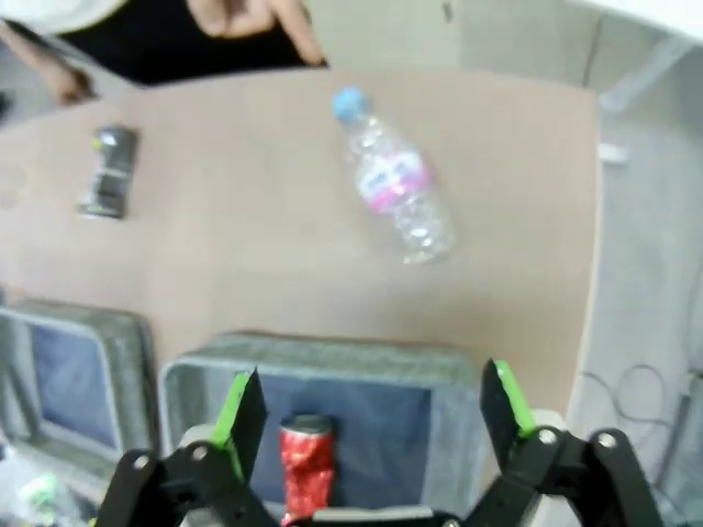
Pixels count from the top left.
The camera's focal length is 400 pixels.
<question>How much distance separates the camera from the spot at column 96, row 437, in millimetres?</question>
<answer>Roughly 452 mm.</answer>
<question>Report the depth value at the spot at column 467, row 370. (in millimetres)</question>
<answer>The camera is 335 mm from the spot at column 467, row 370.</answer>
<question>the camera and the spot at column 481, row 99 more than 200 mm apart? Write 1 for yes and 0 for no.</question>
<answer>1</answer>
<question>How far are the spot at column 446, row 493 and the bottle near column 393, row 187 from each other, in millimetres?</question>
<answer>My estimate is 302 mm.</answer>
<question>Checking: how far is the bottle near column 393, row 187 from my camera right now, in millimetres?</question>
<answer>329 mm, roughly.</answer>
